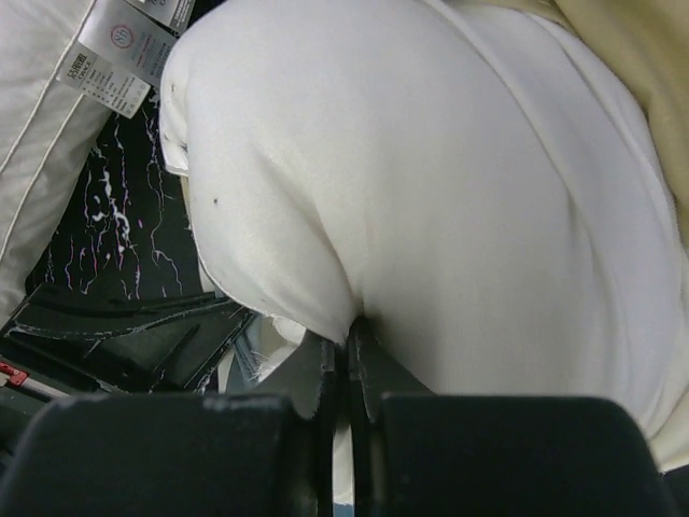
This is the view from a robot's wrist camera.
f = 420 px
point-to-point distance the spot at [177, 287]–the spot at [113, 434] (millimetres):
456
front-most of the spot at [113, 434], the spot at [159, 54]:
spot at [113, 434]
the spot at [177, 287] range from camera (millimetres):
456
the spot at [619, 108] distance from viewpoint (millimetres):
175
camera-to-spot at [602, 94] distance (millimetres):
175
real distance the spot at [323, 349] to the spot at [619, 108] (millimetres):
164
